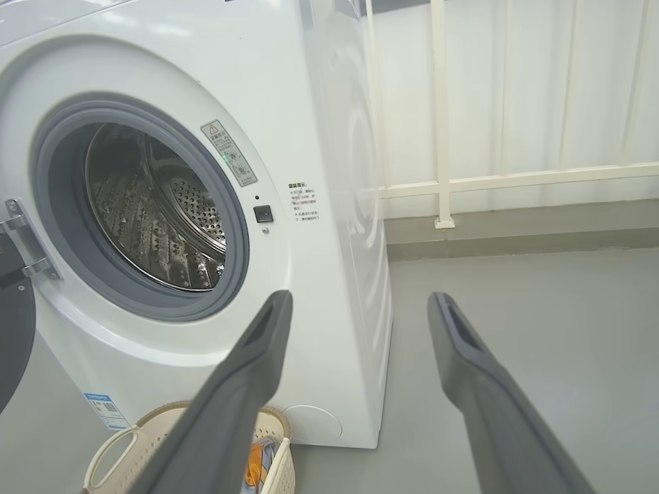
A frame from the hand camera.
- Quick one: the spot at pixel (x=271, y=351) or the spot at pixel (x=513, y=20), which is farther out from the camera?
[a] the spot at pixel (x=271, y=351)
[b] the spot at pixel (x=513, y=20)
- [b]
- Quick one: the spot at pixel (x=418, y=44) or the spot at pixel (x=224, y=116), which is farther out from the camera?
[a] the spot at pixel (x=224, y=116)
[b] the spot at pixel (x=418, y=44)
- [b]
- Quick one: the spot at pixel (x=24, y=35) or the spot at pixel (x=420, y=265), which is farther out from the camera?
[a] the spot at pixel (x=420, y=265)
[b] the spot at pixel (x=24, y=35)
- [a]
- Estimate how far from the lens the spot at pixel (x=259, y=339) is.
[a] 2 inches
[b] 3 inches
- [b]
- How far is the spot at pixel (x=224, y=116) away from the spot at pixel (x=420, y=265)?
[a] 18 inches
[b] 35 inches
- [b]
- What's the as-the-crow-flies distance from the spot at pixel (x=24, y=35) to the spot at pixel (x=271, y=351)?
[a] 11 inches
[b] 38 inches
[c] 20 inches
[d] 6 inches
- [c]
